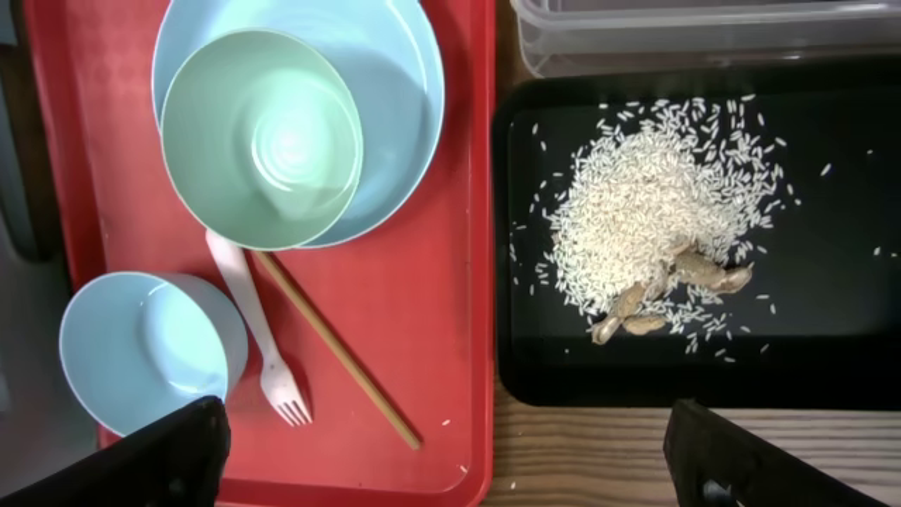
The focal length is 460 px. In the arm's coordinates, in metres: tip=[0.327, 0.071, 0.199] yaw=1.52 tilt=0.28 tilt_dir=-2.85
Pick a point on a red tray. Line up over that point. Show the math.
Red tray: pixel (472, 282)
Where the gripper would land: (477, 254)
Offset right in the image ≈ -0.003 m
Offset up in the image ≈ -0.019 m
Image right, in the arm's axes = (cos(yaw), sin(yaw)) = (cos(1.52), sin(1.52)) = (0.051, 0.999)
Image up, in the arm's axes = (-sin(yaw), cos(yaw)) = (-0.999, 0.051)
Move = offset right * image right + offset up * image up = -0.003 * (0.051, 0.999) + (-0.019) * (-0.999, 0.051) = (0.019, -0.004) m
New position = tip + move = (0.327, 0.071) + (0.019, -0.004) = (0.346, 0.067) m
Distance to move = sqrt(0.019^2 + (-0.004)^2) = 0.019 m
Already lined up (within 0.02 m)? 0.019 < 0.02, so yes
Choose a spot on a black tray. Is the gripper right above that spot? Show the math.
Black tray: pixel (845, 351)
Where the gripper would land: (477, 254)
Offset right in the image ≈ 0.231 m
Offset up in the image ≈ -0.055 m
Image right, in the arm's axes = (cos(yaw), sin(yaw)) = (cos(1.52), sin(1.52)) = (0.051, 0.999)
Image up, in the arm's axes = (-sin(yaw), cos(yaw)) = (-0.999, 0.051)
Move = offset right * image right + offset up * image up = 0.231 * (0.051, 0.999) + (-0.055) * (-0.999, 0.051) = (0.067, 0.228) m
New position = tip + move = (0.327, 0.071) + (0.067, 0.228) = (0.394, 0.299) m
Distance to move = sqrt(0.067^2 + 0.228^2) = 0.238 m
Lined up (within 0.02 m)? 0.238 >= 0.02, so no
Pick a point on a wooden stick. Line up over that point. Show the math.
Wooden stick: pixel (341, 357)
Where the gripper would land: (477, 254)
Offset right in the image ≈ -0.094 m
Offset up in the image ≈ -0.076 m
Image right, in the arm's axes = (cos(yaw), sin(yaw)) = (cos(1.52), sin(1.52)) = (0.051, 0.999)
Image up, in the arm's axes = (-sin(yaw), cos(yaw)) = (-0.999, 0.051)
Move = offset right * image right + offset up * image up = -0.094 * (0.051, 0.999) + (-0.076) * (-0.999, 0.051) = (0.071, -0.098) m
New position = tip + move = (0.327, 0.071) + (0.071, -0.098) = (0.398, -0.027) m
Distance to move = sqrt(0.071^2 + (-0.098)^2) = 0.121 m
Already lined up (within 0.02 m)? 0.121 >= 0.02, so no
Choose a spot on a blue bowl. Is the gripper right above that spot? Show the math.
Blue bowl: pixel (141, 351)
Where the gripper would land: (477, 254)
Offset right in the image ≈ -0.249 m
Offset up in the image ≈ -0.081 m
Image right, in the arm's axes = (cos(yaw), sin(yaw)) = (cos(1.52), sin(1.52)) = (0.051, 0.999)
Image up, in the arm's axes = (-sin(yaw), cos(yaw)) = (-0.999, 0.051)
Move = offset right * image right + offset up * image up = -0.249 * (0.051, 0.999) + (-0.081) * (-0.999, 0.051) = (0.068, -0.253) m
New position = tip + move = (0.327, 0.071) + (0.068, -0.253) = (0.395, -0.182) m
Distance to move = sqrt(0.068^2 + (-0.253)^2) = 0.262 m
Lined up (within 0.02 m)? 0.262 >= 0.02, so no
